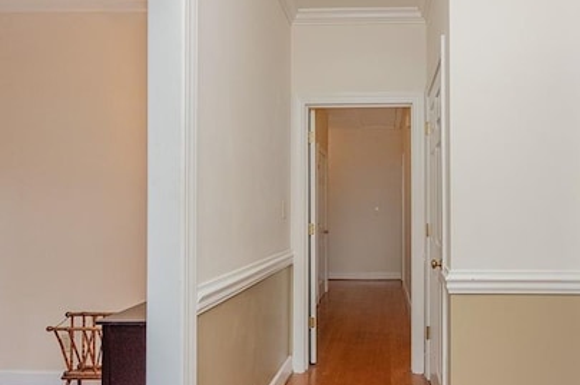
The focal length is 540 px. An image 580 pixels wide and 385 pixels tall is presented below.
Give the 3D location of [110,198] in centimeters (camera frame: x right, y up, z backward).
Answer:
(-114, -4, -355)

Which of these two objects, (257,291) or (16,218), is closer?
(257,291)

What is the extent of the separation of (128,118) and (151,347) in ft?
6.84

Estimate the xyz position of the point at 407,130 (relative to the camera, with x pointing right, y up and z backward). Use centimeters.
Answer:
(162, 84, -730)

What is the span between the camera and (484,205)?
7.67 ft

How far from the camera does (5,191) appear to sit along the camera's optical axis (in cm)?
363

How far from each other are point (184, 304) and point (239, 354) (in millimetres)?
811

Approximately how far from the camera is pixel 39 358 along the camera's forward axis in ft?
11.6

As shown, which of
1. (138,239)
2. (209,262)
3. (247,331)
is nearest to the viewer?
(209,262)

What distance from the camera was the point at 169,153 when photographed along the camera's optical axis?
70.8 inches

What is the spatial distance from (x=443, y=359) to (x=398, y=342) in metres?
2.10

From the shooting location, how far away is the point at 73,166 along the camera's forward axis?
3.58m

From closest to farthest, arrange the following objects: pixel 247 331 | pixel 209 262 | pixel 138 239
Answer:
pixel 209 262 < pixel 247 331 < pixel 138 239

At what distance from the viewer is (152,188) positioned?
1.80 metres

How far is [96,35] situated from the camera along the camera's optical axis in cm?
359

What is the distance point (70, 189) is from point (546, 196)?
2842 millimetres

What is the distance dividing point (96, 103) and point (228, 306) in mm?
1899

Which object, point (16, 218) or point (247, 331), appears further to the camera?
point (16, 218)

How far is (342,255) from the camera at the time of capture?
9.50m

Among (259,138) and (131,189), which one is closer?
(259,138)

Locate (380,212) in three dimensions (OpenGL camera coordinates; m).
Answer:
(1.62, -0.36, -9.47)

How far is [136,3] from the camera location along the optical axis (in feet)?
11.6

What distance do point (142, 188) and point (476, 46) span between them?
86.1 inches
